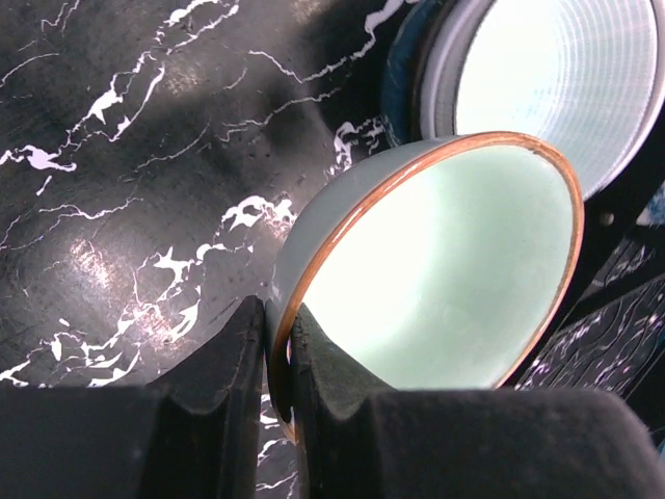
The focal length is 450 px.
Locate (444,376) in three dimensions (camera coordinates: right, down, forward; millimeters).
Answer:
(44, 51, 183)

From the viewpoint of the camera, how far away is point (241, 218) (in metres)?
0.25

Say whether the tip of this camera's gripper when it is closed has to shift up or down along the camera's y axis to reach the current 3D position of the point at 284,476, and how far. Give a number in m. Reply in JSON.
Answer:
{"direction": "down", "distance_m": 0.157}

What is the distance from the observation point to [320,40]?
9.39 inches

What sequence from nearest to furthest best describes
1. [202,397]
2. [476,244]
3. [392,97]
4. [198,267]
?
[202,397], [476,244], [392,97], [198,267]

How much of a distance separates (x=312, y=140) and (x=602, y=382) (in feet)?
1.51

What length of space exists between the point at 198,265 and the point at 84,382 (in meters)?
0.09

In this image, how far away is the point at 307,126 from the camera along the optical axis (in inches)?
9.92

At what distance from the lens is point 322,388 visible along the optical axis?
0.250 feet

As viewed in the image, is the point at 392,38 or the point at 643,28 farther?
the point at 392,38

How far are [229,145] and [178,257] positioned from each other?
68mm

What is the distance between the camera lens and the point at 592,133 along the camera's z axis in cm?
22.9

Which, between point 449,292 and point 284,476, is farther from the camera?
point 284,476

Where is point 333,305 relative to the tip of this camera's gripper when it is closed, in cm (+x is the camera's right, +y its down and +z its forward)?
(1.9, 0.2, 2.3)

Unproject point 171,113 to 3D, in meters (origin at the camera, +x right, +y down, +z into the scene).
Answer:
(-0.079, -0.067, 0.215)

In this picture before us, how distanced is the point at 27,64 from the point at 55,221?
0.234 feet

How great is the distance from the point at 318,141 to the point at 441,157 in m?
0.15

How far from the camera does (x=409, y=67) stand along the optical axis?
0.668ft

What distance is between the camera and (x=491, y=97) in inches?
7.95

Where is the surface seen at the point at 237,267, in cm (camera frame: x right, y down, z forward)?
(-5.7, 1.1, 26.2)

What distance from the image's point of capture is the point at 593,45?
8.16 inches

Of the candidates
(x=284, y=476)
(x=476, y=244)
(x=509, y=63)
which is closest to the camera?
(x=476, y=244)

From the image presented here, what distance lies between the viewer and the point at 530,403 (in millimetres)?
35

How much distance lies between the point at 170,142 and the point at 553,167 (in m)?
0.17

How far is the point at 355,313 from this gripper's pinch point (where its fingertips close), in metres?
0.04

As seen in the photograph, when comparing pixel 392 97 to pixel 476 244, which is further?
pixel 392 97

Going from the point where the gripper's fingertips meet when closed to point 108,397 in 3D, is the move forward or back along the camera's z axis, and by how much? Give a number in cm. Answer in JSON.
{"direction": "back", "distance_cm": 11.7}
